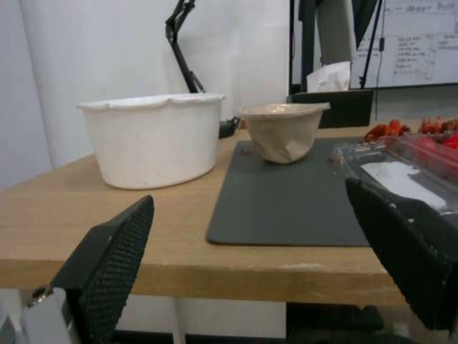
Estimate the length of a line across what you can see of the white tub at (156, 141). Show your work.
Actual size ~ 18.4 cm
Edge pixels: (93, 147), (218, 136)
Apparent size = sqrt((218 - 93)**2 + (147 - 136)**2) = 125 px
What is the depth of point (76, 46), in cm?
79.7
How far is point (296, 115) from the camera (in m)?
0.325
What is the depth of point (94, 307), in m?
0.072
